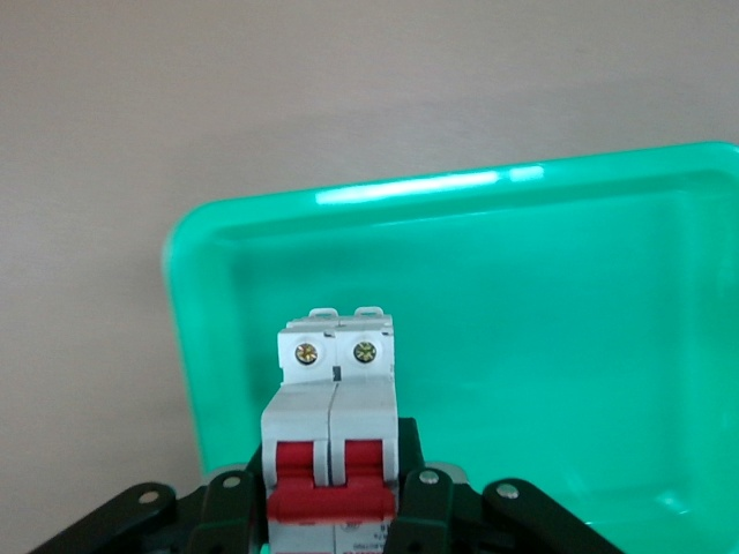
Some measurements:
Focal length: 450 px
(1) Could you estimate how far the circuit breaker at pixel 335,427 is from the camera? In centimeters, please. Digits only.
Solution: 12.2
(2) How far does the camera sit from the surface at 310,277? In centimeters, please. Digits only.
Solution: 27.4
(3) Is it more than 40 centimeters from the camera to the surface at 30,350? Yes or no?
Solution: No
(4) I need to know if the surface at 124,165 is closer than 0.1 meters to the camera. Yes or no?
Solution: No
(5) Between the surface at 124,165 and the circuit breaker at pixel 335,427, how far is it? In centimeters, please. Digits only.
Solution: 22.5
